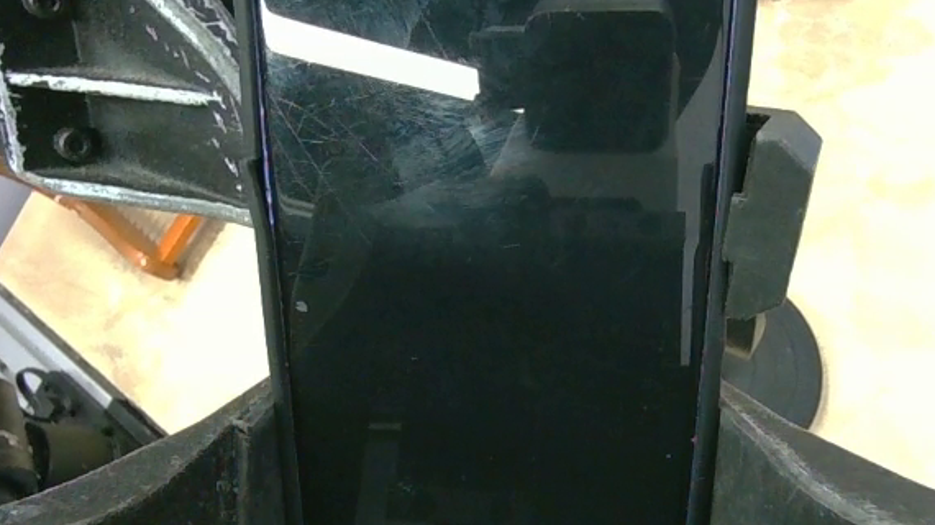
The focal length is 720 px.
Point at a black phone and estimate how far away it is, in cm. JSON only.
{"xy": [496, 45], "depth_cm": 9.8}
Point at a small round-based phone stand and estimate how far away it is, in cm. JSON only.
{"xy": [776, 376], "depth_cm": 36.4}
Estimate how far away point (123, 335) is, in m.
0.555
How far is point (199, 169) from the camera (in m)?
0.143
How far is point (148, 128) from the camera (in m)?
0.146
